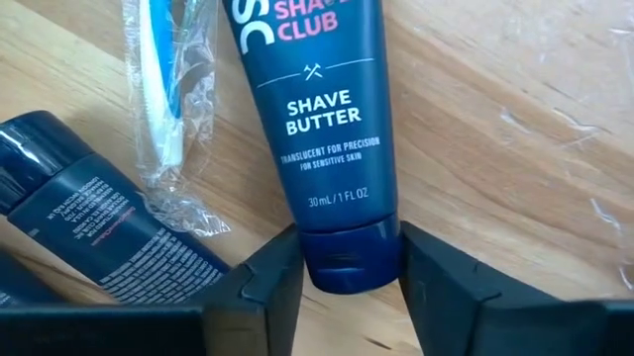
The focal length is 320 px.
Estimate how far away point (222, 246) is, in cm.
11.8
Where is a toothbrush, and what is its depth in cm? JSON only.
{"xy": [161, 95], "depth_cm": 9.4}
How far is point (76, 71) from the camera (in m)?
0.104
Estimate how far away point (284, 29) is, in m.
0.071
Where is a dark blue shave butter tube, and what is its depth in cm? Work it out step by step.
Position in the image: (71, 201)
Edges: (62, 258), (129, 180)
Size in the image = sqrt((129 - 62)^2 + (258 - 180)^2) = 103 px
Physical size ≈ 2.9 cm
Distance = focal length * physical size / size in the image = 320 * 2.9 / 103 = 9.0 cm
